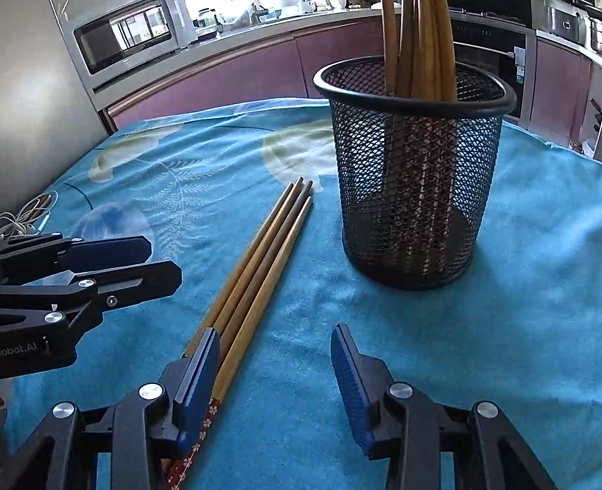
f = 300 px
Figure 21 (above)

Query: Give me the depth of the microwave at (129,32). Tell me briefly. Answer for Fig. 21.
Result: About 24.6 inches from the camera.
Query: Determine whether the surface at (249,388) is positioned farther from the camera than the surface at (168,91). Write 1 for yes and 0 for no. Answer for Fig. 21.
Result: 0
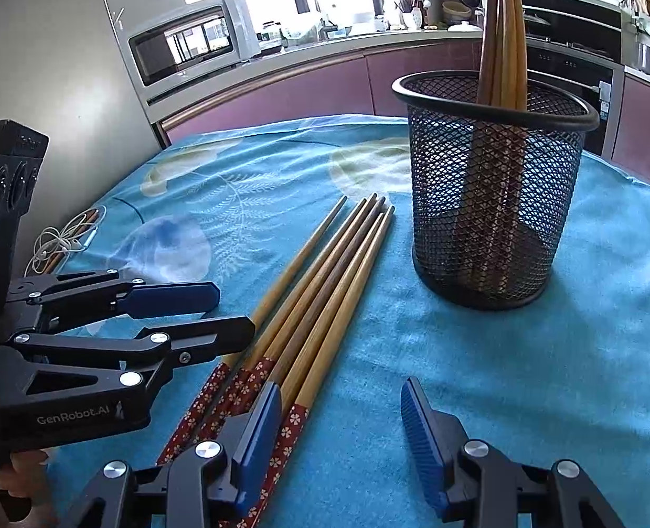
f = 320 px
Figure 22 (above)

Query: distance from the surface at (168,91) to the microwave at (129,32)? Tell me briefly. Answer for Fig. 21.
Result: Best guess: 11.3 inches.
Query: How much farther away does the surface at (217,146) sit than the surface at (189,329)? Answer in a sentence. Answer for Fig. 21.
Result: The surface at (217,146) is farther by 6.1 inches.
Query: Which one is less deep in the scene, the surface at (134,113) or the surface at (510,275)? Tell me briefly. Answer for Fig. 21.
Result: the surface at (510,275)
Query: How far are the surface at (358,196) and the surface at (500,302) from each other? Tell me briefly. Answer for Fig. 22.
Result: Around 5.3 inches.
